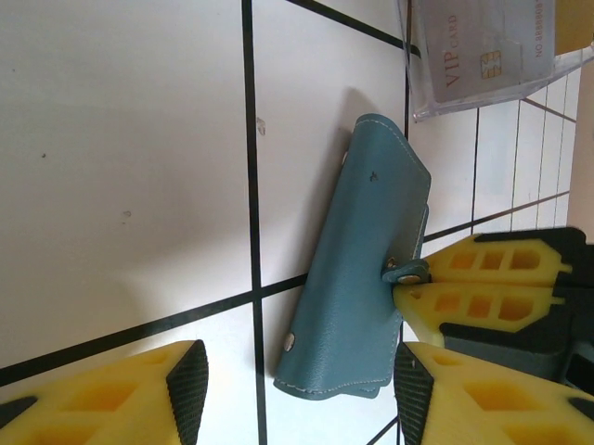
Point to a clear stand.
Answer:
(436,97)

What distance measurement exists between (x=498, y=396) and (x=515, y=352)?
53 mm

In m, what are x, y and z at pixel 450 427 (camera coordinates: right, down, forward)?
(0.026, 0.035, 0.062)

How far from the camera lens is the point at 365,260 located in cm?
14.5

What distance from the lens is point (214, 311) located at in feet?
0.373

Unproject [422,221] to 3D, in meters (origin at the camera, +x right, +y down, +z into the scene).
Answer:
(0.064, -0.002, 0.184)

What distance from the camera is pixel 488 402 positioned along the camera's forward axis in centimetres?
7.0

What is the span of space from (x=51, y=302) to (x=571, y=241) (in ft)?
0.536

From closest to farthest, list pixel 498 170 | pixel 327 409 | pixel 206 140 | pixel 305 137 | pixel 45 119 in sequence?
pixel 45 119, pixel 206 140, pixel 305 137, pixel 327 409, pixel 498 170

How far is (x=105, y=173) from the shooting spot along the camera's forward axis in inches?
3.44

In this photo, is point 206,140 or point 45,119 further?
point 206,140

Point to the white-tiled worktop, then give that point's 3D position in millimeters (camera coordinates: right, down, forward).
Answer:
(122, 139), at (-42, -21, 89)

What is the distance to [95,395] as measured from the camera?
70mm

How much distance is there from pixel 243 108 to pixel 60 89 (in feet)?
0.163

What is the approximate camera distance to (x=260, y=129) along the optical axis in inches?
4.70

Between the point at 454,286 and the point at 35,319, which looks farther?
the point at 454,286

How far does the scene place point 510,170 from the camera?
12.56 inches

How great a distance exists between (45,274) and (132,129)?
3.9 centimetres

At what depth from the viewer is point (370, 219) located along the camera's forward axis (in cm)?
14.5

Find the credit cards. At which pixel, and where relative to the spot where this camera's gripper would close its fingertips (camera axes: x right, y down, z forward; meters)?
[483,47], offset (0.086, -0.116, 0.075)
